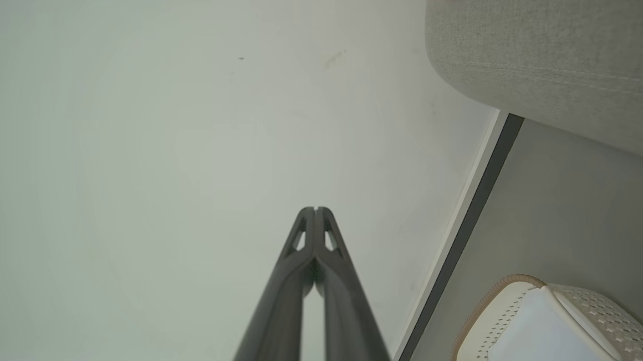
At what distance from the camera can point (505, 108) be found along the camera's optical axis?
0.31 metres

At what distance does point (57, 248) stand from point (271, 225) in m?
0.52

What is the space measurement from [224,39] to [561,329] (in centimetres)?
72.6

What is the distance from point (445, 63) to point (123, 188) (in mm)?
651

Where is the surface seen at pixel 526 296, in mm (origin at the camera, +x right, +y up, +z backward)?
(329, -185, -411)

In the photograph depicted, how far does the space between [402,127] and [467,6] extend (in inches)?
12.40

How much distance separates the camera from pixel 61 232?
595 mm

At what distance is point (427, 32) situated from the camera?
0.38m

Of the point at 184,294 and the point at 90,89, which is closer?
the point at 90,89

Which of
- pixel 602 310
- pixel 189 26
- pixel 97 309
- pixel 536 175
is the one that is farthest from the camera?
pixel 97 309

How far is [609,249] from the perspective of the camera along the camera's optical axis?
0.40 metres

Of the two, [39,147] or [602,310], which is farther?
[39,147]

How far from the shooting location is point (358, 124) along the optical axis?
0.57 metres

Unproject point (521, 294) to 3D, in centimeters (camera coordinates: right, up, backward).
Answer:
(31.9, -18.2, -40.9)

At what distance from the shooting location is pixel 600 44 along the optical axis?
15.2 centimetres

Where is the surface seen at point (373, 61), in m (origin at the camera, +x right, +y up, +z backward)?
(0.096, 0.225, -0.522)

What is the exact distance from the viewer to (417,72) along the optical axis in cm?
53.6

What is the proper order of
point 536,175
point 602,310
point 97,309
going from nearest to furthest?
point 602,310 → point 536,175 → point 97,309

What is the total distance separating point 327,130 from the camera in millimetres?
565

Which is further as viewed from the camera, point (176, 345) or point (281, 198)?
point (176, 345)

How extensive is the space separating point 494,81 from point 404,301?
2.292ft

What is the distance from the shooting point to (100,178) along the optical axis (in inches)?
21.99

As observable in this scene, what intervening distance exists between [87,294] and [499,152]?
110.0cm
